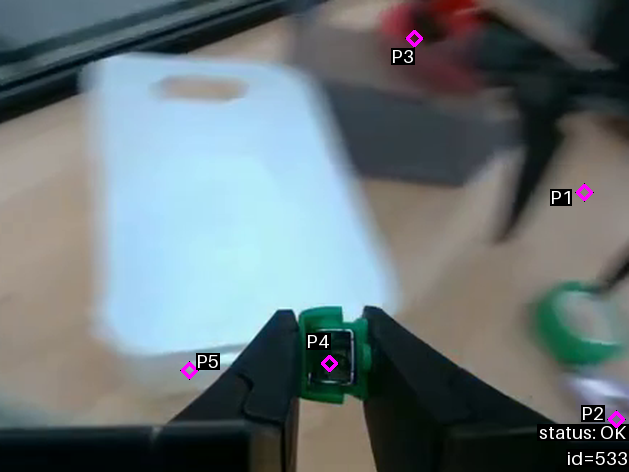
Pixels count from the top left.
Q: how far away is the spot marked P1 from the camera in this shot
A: 48.9 centimeters
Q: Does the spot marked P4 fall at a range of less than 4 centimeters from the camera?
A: no
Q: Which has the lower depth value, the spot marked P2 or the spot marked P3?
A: the spot marked P2
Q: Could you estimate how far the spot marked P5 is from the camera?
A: 21.7 centimeters
